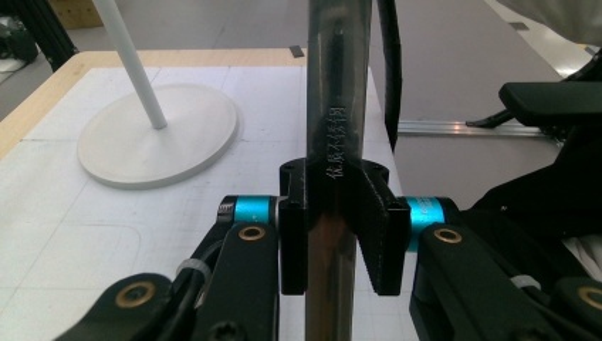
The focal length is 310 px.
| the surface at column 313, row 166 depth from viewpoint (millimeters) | 91 |
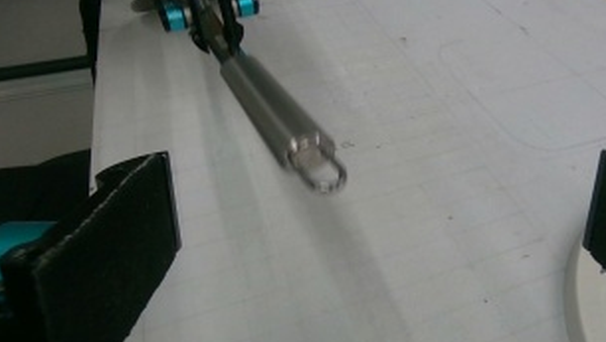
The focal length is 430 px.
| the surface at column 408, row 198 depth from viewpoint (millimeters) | 258 |
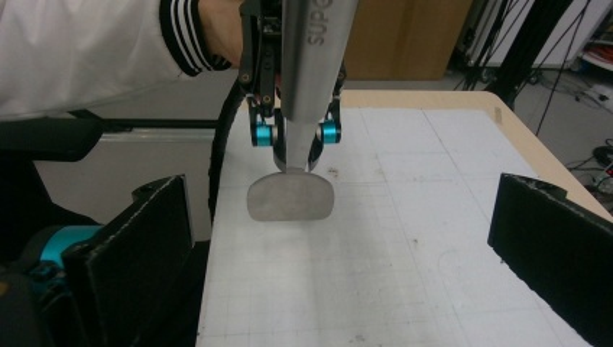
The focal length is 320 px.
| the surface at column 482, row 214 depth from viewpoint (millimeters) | 443 |
